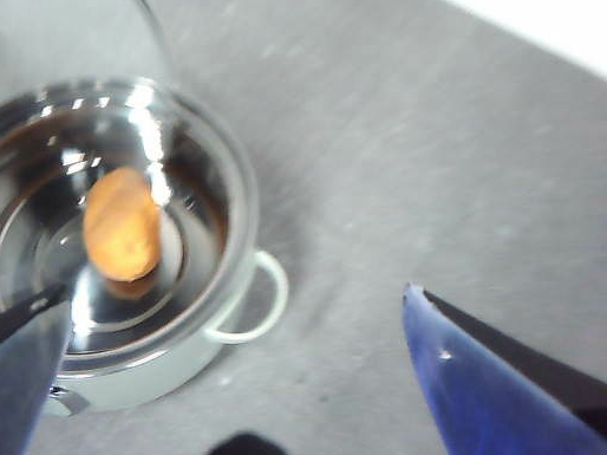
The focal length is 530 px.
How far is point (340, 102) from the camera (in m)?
0.620
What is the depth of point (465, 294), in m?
0.513
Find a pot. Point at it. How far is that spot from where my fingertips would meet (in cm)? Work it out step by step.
Where the fingertips would meet: at (237, 297), depth: about 13.4 cm
Pot: at (20, 173), depth: about 45.4 cm
Forward = object depth - fingertip depth = 45.4 - 13.4 = 32.0 cm
Right of the fingertips: about -18.5 cm
Down from the fingertips: about -4.4 cm
Straight-line distance = sqrt(forward^2 + right^2 + down^2) = sqrt(32.0^2 + (-18.5)^2 + (-4.4)^2) = 37.2 cm
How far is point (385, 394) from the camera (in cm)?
46.6
